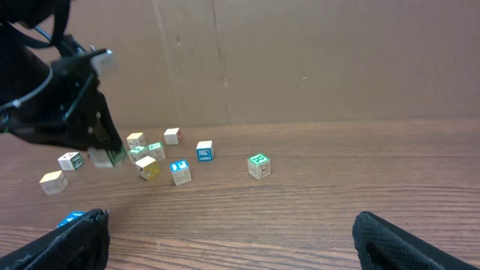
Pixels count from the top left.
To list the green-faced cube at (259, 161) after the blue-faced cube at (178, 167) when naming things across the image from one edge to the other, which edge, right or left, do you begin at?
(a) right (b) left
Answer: b
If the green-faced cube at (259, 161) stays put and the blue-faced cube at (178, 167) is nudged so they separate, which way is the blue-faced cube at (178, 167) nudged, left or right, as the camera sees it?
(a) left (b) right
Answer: a
